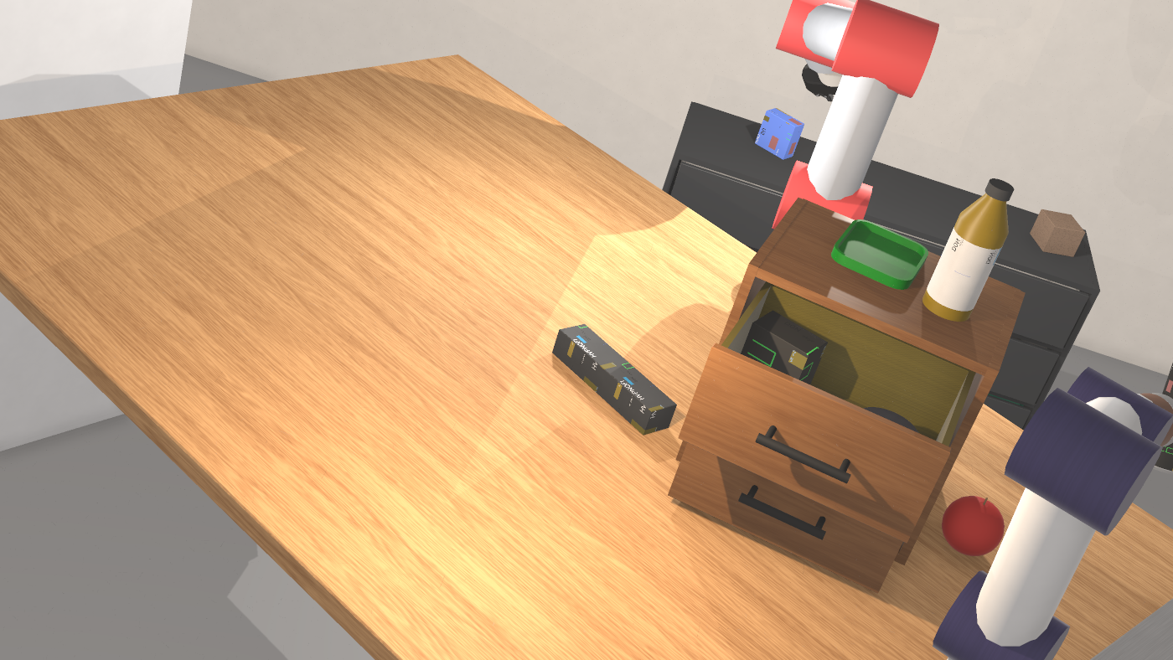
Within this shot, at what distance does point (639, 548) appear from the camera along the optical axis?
1.856 meters

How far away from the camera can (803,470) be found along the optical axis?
1.742m

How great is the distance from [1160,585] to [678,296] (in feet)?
2.577

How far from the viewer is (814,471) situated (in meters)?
1.738

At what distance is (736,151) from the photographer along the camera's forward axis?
3.321m

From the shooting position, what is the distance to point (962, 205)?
11.156 ft

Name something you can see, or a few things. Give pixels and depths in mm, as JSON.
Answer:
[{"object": "tray", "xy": [880, 254], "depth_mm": 1989}, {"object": "box", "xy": [614, 378], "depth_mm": 2075}]

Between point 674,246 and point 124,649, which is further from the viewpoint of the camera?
point 124,649

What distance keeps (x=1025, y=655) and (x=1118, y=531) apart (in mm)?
677

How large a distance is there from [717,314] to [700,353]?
0.126 meters

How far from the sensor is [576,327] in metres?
2.156

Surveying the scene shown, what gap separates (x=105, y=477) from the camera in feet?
10.074

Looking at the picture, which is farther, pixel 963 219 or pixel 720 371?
pixel 963 219

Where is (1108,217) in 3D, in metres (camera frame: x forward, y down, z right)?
(4.482, -0.317, 1.467)

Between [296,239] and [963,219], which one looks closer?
[963,219]

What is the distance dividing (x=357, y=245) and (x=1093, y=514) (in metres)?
1.199

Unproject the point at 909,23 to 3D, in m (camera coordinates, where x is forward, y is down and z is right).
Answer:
(2.202, -0.423, 0.446)

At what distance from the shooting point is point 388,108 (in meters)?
2.666
